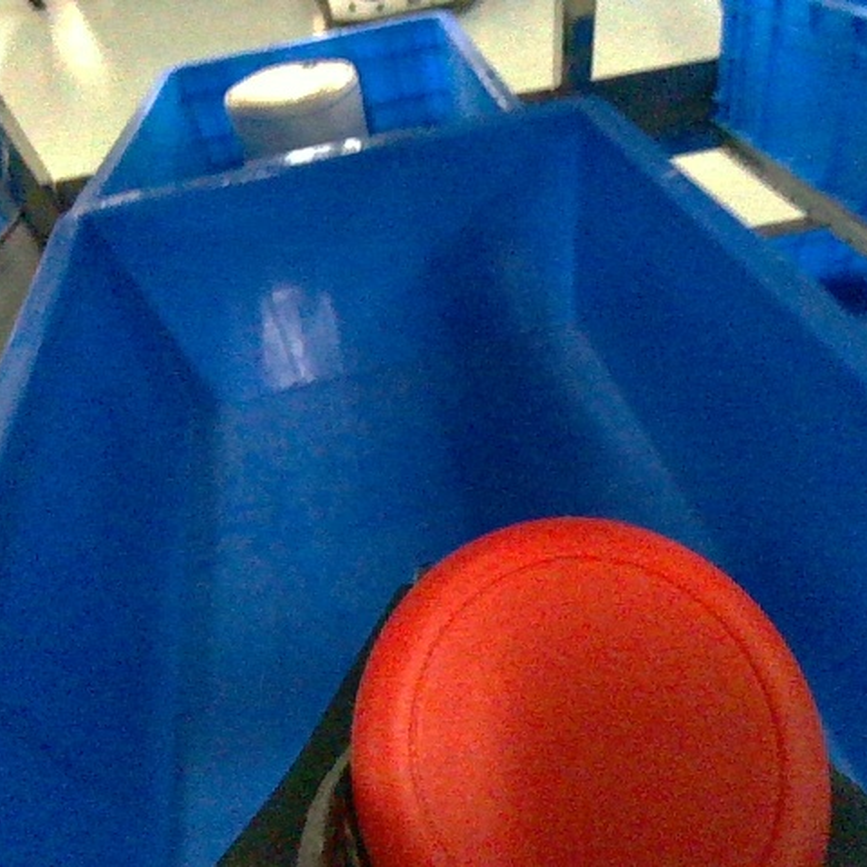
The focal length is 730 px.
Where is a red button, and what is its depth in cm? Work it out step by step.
Location: (589, 694)
Opposite edges: (360, 692), (810, 692)
Span in pixels = 810 − 360 = 450 px
Actual span ≈ 4.0 cm
Depth = focal length × actual span ÷ span in pixels = 730 × 4.0 ÷ 450 = 6.5 cm
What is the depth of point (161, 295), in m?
0.51
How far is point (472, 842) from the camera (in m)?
0.06
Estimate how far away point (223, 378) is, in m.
0.56
